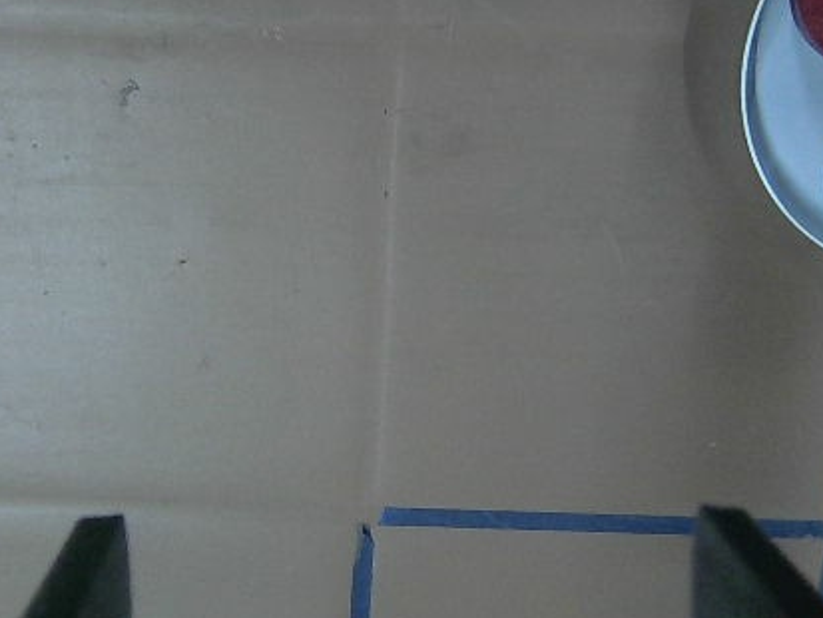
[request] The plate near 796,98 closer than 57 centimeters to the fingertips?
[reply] Yes
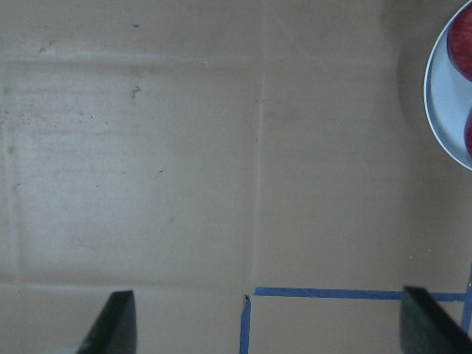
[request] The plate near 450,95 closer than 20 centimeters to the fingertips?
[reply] No
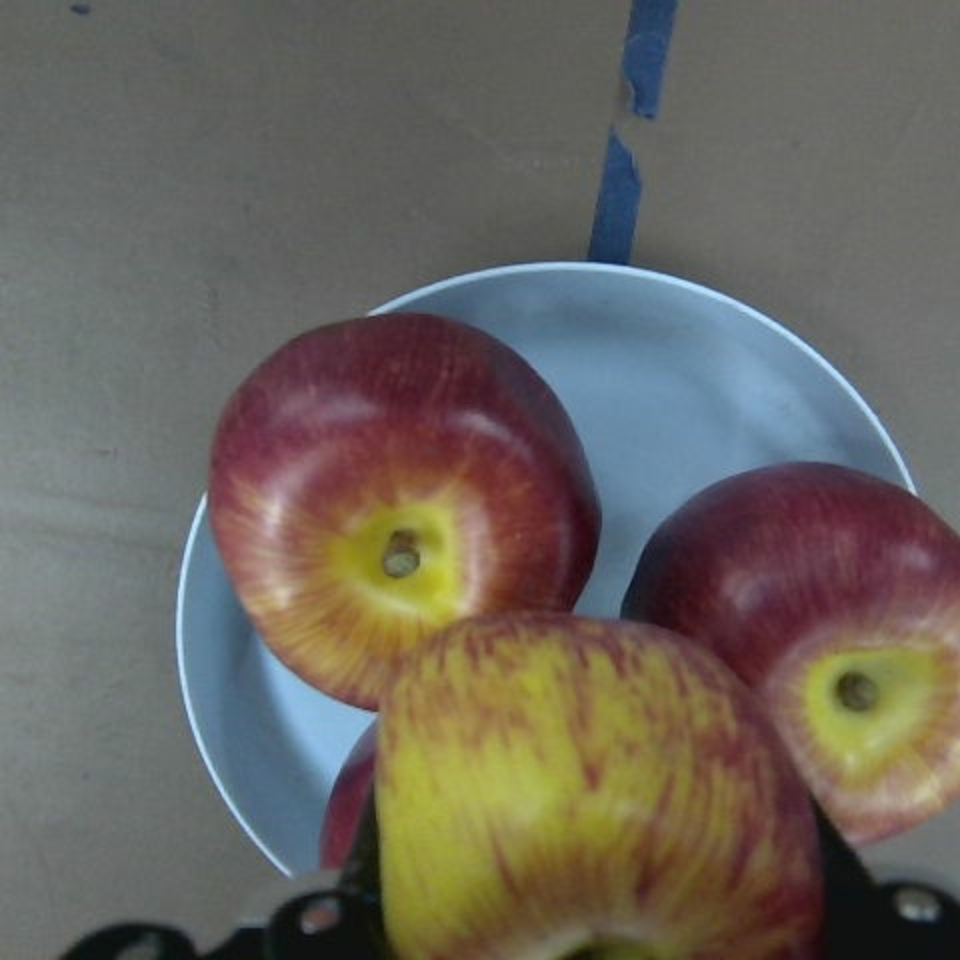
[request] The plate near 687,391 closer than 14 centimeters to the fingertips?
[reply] Yes
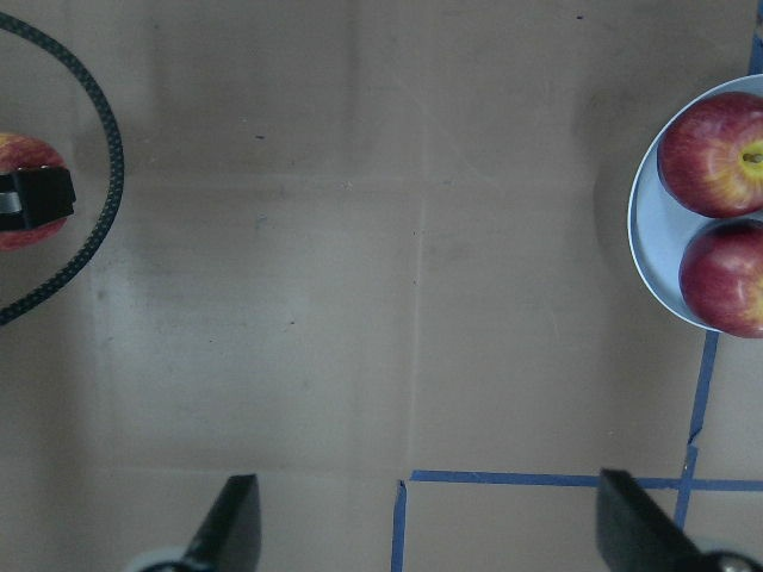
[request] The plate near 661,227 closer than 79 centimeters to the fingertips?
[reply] Yes
